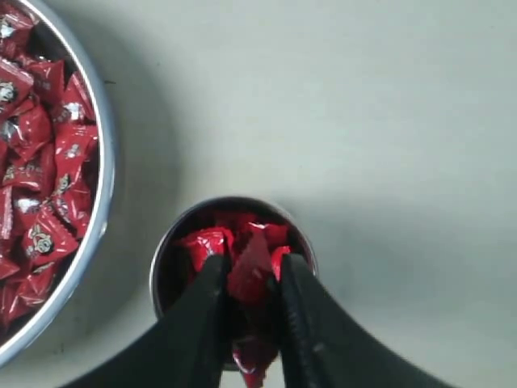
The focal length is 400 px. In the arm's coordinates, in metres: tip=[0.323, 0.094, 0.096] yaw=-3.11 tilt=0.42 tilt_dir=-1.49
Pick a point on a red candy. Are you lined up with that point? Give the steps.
Red candy: at (47, 242)
Going straight down, the gripper lands at: (255, 283)
Error right in the picture ≈ -0.110 m
Error up in the picture ≈ 0.001 m
Picture right, in the arm's axes = (cos(yaw), sin(yaw)) = (cos(-3.11), sin(-3.11)) = (-1.000, -0.032)
Picture up, in the arm's axes = (-sin(yaw), cos(yaw)) = (0.032, -1.000)
Move = error right × picture right + error up × picture up = -0.110 × (-1.000, -0.032) + 0.001 × (0.032, -1.000) = (0.110, 0.003) m
Goal = tip + move = (0.323, 0.094) + (0.110, 0.003) = (0.433, 0.097) m
Length of the move = √(0.110² + 0.003²) = 0.110 m
Lined up (within 0.02 m)? 0.110 ≥ 0.02, so no
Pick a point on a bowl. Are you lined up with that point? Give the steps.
Bowl: at (60, 44)
Going straight down, the gripper lands at: (255, 283)
Error right in the picture ≈ -0.107 m
Error up in the picture ≈ 0.107 m
Picture right, in the arm's axes = (cos(yaw), sin(yaw)) = (cos(-3.11), sin(-3.11)) = (-1.000, -0.032)
Picture up, in the arm's axes = (-sin(yaw), cos(yaw)) = (0.032, -1.000)
Move = error right × picture right + error up × picture up = -0.107 × (-1.000, -0.032) + 0.107 × (0.032, -1.000) = (0.110, -0.104) m
Goal = tip + move = (0.323, 0.094) + (0.110, -0.104) = (0.433, -0.010) m
Length of the move = √(0.110² + (-0.104)²) = 0.151 m
Lined up (within 0.02 m)? 0.151 ≥ 0.02, so no
